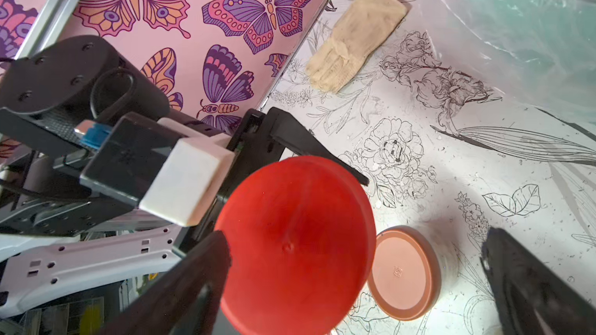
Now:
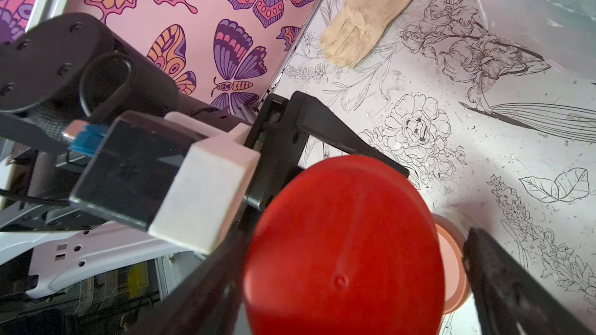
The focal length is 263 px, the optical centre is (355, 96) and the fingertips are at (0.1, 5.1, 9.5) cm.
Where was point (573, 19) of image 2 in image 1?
[499, 54]
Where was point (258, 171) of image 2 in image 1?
[233, 172]
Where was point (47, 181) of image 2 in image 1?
[41, 184]
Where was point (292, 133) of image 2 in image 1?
[267, 143]
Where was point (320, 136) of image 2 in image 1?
[291, 146]
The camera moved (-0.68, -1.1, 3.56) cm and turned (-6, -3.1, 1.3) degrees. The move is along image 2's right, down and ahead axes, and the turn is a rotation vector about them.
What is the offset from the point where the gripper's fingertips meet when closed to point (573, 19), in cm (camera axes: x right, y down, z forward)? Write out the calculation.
Match in image 1: (499, 54)
Lens distortion: small
With the camera's turn undone = (499, 54) rotated by (6, 3.1, -1.3) degrees = (520, 20)
Parallax in x = 520 - 573 = -53 px
Pixels from centre = 520 - 355 = 165 px
Depth = (focal length × move right - pixels from centre × move ahead) / parallax = (263 × (-0.68) - 165 × 3.56) / (-53) = (-178.84 - 587.4) / (-53) = -766.24 / (-53) = 14.5 cm
Right of the camera ≈ 12.0 cm
Down from the camera ≈ -4.0 cm
From the fingertips = (right, down, depth) - fingertips = (12.0, -4.0, 14.5) - (0.1, 5.1, 9.5) = (11.9, -9.1, 5.0) cm
Between the fingers? no
